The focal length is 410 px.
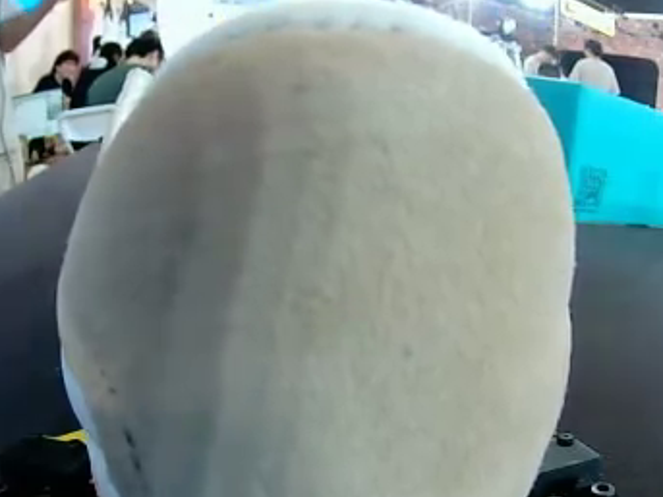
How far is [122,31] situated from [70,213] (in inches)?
186.56

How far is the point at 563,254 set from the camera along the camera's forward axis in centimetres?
5.4

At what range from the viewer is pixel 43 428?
0.12m

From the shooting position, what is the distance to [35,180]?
0.46m

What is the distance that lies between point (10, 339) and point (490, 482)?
223 mm

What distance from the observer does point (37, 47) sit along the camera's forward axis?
2.75 metres

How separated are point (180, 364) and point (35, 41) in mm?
4302

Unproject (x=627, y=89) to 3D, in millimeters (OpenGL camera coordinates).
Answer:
(3458, 1874, -3546)

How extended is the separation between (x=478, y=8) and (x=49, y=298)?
18.044 ft

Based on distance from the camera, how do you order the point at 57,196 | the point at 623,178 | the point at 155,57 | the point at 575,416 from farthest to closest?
the point at 155,57
the point at 57,196
the point at 623,178
the point at 575,416

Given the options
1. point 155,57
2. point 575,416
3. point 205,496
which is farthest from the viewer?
point 155,57

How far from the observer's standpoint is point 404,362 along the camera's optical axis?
0.04 meters

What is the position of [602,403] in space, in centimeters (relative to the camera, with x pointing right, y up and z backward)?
(12.5, -6.7, -14.6)

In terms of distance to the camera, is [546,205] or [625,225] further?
[625,225]

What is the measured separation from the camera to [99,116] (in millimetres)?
1453

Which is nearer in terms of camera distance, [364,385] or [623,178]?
[364,385]

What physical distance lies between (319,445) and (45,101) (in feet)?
9.18

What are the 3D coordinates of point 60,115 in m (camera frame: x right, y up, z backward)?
(-1.180, 0.614, -1.445)

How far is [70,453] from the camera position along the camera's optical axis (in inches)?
2.57

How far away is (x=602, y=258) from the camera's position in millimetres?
292

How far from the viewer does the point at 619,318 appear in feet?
0.69

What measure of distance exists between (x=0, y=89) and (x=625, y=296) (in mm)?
1187

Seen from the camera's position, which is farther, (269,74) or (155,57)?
(155,57)
